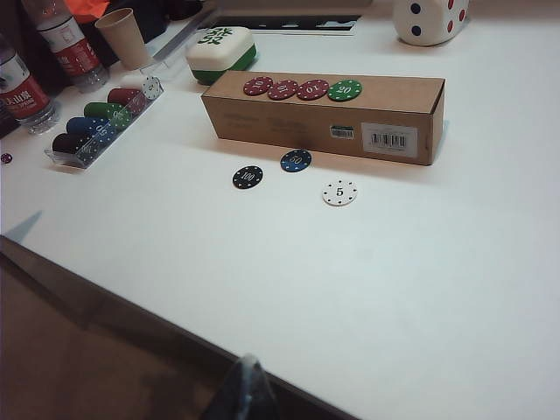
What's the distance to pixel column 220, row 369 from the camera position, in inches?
41.3 in.

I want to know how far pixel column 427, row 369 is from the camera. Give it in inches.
11.6 in.

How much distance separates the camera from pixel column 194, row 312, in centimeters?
37.6 cm.

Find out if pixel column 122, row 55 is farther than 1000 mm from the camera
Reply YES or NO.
NO.

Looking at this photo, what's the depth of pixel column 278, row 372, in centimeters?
32.0 cm.

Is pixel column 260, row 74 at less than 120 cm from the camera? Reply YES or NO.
YES.

